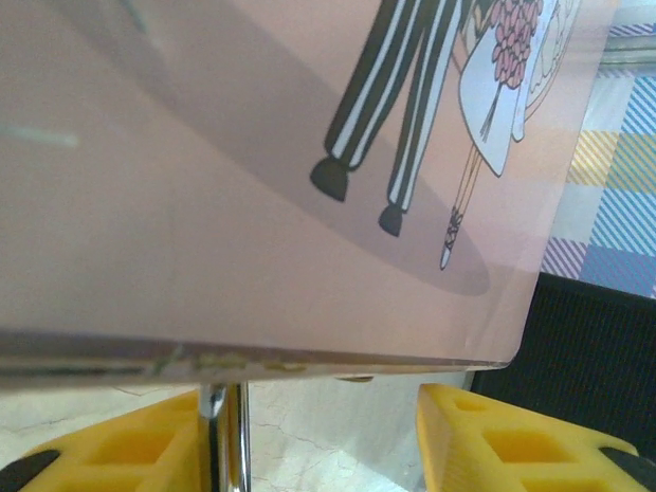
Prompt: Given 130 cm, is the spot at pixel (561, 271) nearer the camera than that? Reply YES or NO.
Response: YES

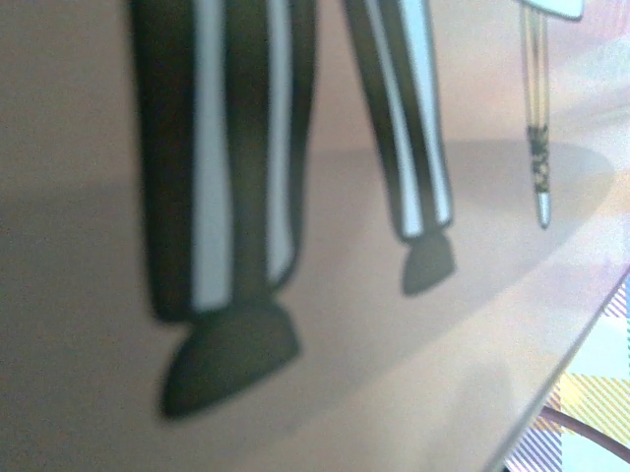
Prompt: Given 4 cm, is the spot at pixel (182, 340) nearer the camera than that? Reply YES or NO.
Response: NO

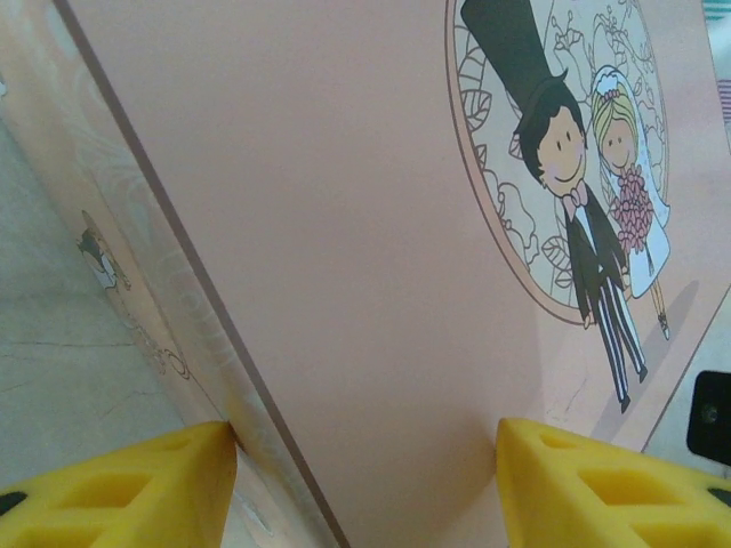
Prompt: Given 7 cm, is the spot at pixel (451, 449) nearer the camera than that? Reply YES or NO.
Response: NO

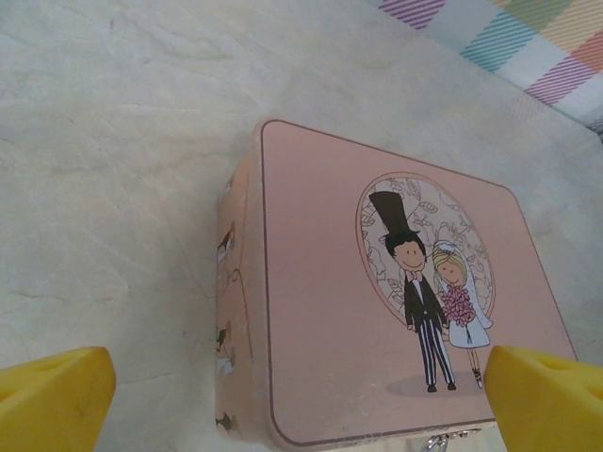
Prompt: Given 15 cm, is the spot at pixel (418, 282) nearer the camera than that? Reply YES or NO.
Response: NO

